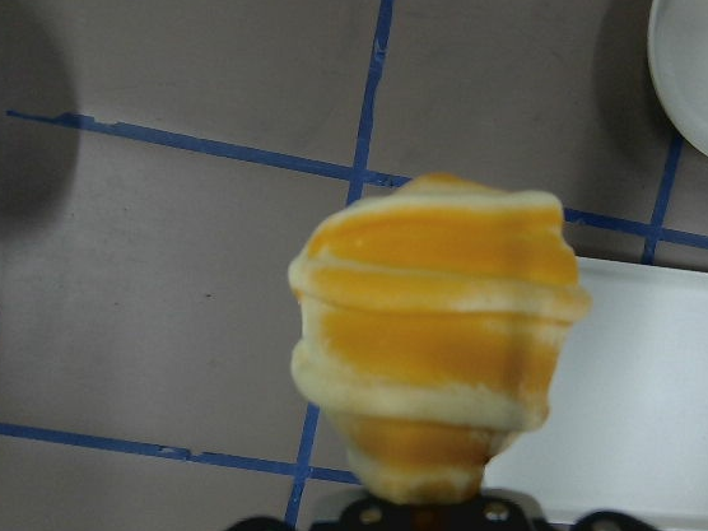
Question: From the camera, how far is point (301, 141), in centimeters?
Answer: 43.1 centimeters

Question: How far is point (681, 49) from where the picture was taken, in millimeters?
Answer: 426 millimeters

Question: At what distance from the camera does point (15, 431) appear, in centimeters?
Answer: 45.9 centimeters

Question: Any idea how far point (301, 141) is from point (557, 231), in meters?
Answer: 0.336 meters

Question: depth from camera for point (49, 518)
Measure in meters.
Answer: 0.473 meters

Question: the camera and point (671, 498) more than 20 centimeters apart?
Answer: Yes

